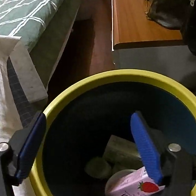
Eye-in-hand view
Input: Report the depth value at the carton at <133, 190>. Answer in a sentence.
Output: The distance from the camera to the carton at <133, 190> comes out to 280 mm.
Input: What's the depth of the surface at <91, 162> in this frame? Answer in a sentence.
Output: Looking through the camera, the surface at <91, 162> is about 371 mm away.
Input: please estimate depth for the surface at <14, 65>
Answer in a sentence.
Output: The z-distance from the camera to the surface at <14, 65> is 417 mm.
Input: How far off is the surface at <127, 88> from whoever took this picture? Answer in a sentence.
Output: Looking through the camera, the surface at <127, 88> is about 266 mm away.
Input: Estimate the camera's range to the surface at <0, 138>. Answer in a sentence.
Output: From the viewpoint of this photo, the surface at <0, 138> is 165 mm away.
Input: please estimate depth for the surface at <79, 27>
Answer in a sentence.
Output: From the lens, the surface at <79, 27> is about 1965 mm away.
